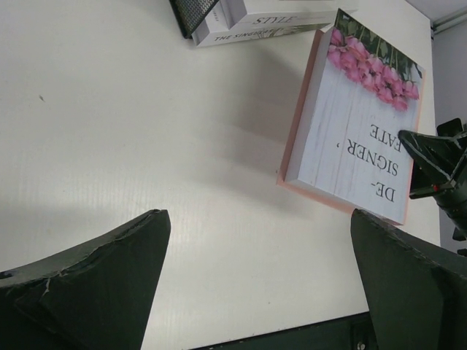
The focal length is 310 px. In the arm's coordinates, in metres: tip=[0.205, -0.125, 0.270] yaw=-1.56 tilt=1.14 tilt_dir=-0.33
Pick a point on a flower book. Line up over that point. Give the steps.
Flower book: at (346, 163)
Where the gripper would land: (124, 224)
Error right in the image ≈ 0.186 m
Error up in the image ≈ 0.066 m
Image right, in the arm's axes = (cos(yaw), sin(yaw)) = (cos(-1.56), sin(-1.56)) = (0.011, -1.000)
Image up, in the arm's axes = (-sin(yaw), cos(yaw)) = (1.000, 0.011)
Move = error right × image right + error up × image up = 0.186 × (0.011, -1.000) + 0.066 × (1.000, 0.011) = (0.068, -0.185) m
New position = tip + move = (0.205, -0.125) + (0.068, -0.185) = (0.273, -0.310) m
Distance to move = √(0.068² + (-0.185)²) = 0.197 m
Already lined up (within 0.02 m)? 0.197 ≥ 0.02, so no
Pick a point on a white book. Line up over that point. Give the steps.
White book: at (256, 14)
Where the gripper would land: (124, 224)
Error right in the image ≈ 0.102 m
Error up in the image ≈ 0.239 m
Image right, in the arm's axes = (cos(yaw), sin(yaw)) = (cos(-1.56), sin(-1.56)) = (0.011, -1.000)
Image up, in the arm's axes = (-sin(yaw), cos(yaw)) = (1.000, 0.011)
Move = error right × image right + error up × image up = 0.102 × (0.011, -1.000) + 0.239 × (1.000, 0.011) = (0.240, -0.099) m
New position = tip + move = (0.205, -0.125) + (0.240, -0.099) = (0.445, -0.224) m
Distance to move = √(0.240² + (-0.099)²) = 0.260 m
Already lined up (within 0.02 m)? 0.260 ≥ 0.02, so no
